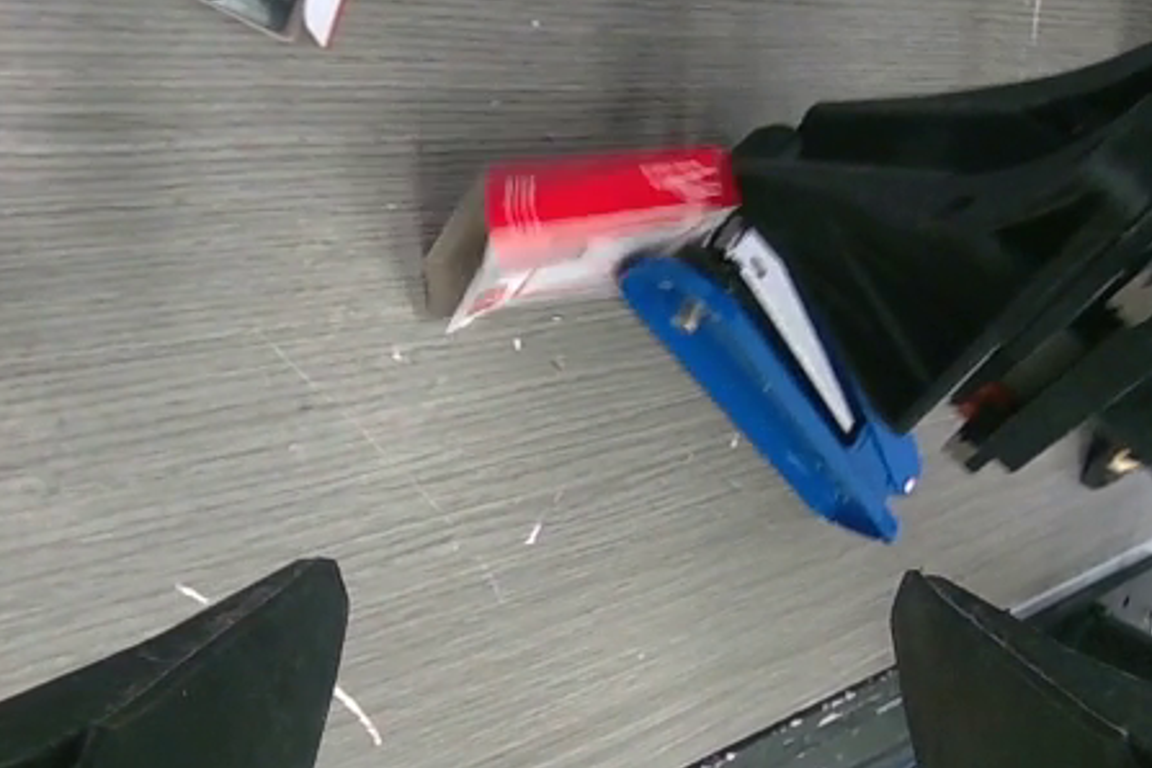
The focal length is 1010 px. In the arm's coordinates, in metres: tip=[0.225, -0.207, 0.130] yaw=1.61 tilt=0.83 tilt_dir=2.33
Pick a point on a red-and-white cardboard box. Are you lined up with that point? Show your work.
Red-and-white cardboard box: pixel (539, 230)
Spot straight below the gripper: (296, 394)
Offset right in the image ≈ 0.044 m
Offset up in the image ≈ 0.037 m
Image right, in the arm's axes = (cos(yaw), sin(yaw)) = (cos(1.61), sin(1.61)) = (-0.039, 0.999)
Image up, in the arm's axes = (-sin(yaw), cos(yaw)) = (-0.999, -0.039)
Move = offset right · image right + offset up · image up = 0.044 · (-0.039, 0.999) + 0.037 · (-0.999, -0.039) = (-0.039, 0.043) m
Target = tip + move = (0.225, -0.207) + (-0.039, 0.043) = (0.186, -0.164) m
Distance to move = √((-0.039)² + 0.043²) = 0.058 m
Lined up (within 0.02 m)? 0.058 ≥ 0.02, so no
